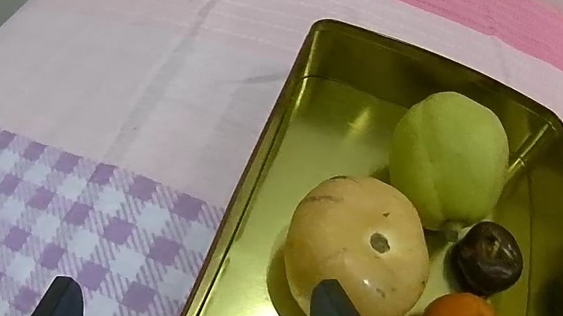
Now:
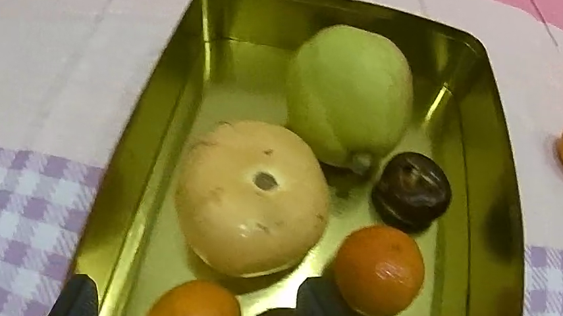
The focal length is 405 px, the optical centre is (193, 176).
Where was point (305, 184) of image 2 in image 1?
[415, 251]
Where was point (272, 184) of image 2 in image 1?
[385, 247]
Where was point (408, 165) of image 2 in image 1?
[491, 236]
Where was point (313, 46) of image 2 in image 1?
[428, 110]
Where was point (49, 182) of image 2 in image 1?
[135, 204]
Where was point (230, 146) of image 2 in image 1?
[354, 204]
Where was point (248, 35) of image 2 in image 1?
[350, 78]
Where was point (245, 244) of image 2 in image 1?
[362, 306]
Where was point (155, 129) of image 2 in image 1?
[261, 168]
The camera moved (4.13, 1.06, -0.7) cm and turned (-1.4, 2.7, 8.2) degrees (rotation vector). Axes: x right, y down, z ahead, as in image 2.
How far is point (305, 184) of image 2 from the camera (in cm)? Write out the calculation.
Match in image 1: (415, 251)
Lens distortion: too large to triangulate
Depth by eye: about 15.7 cm
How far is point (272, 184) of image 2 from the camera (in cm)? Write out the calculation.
Match in image 1: (385, 247)
Lens distortion: too large to triangulate
Depth by eye: about 15.8 cm
